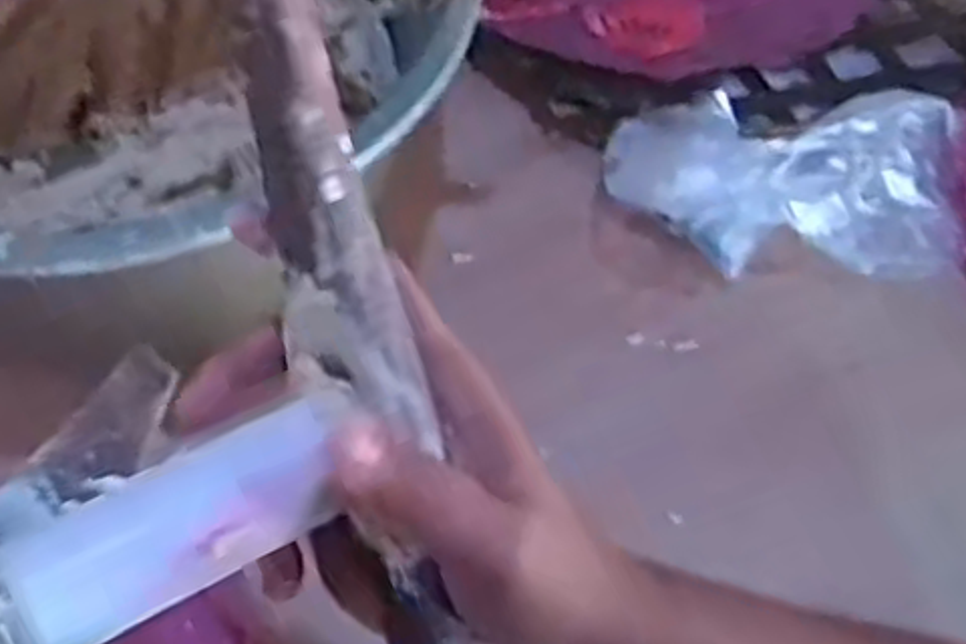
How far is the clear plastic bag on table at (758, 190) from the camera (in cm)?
67.9
